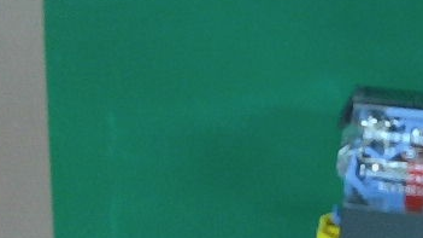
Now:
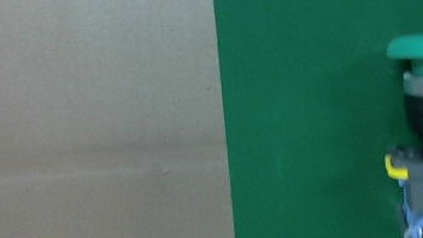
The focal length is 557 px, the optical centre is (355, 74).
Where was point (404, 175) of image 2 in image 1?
moved
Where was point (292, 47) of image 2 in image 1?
out of view
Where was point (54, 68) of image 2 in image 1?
out of view
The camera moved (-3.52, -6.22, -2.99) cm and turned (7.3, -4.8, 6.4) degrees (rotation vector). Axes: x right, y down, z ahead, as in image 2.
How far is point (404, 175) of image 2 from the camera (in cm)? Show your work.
Match in image 1: it moved, so can't triangulate
Depth by eye ~ 17.7 cm
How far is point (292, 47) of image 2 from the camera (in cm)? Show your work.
Match in image 1: out of view, so can't triangulate
Depth by eye ~ 18.8 cm
